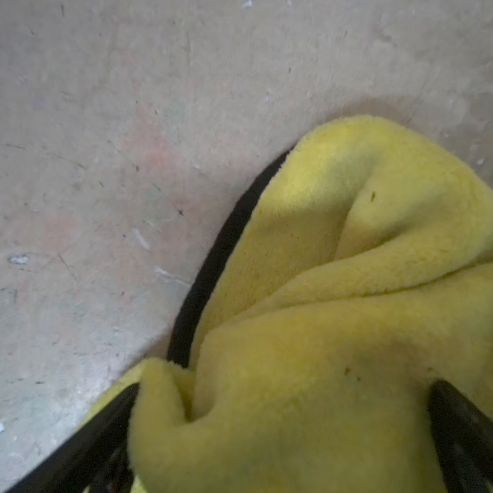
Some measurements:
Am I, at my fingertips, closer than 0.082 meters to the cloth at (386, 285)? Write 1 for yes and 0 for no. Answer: 1
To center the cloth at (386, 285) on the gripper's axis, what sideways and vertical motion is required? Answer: right 0.029 meters, then up 0.036 meters
